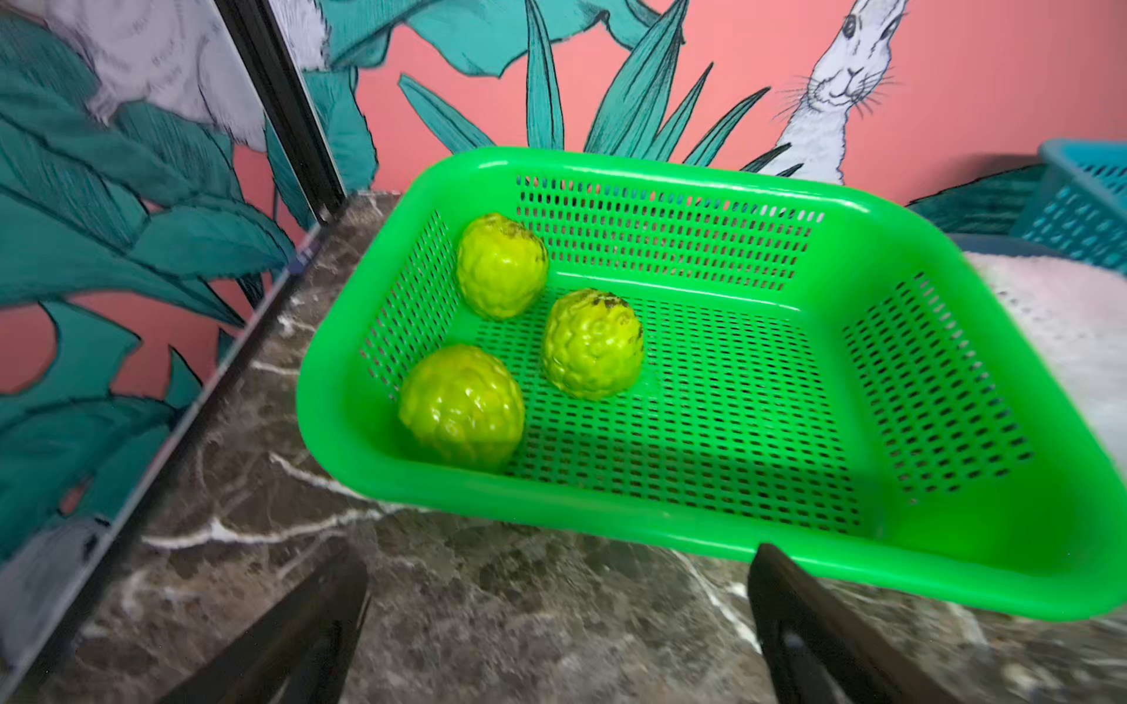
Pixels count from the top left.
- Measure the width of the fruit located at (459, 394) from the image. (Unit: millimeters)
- 71 mm
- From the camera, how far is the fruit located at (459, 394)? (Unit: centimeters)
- 20.9 cm
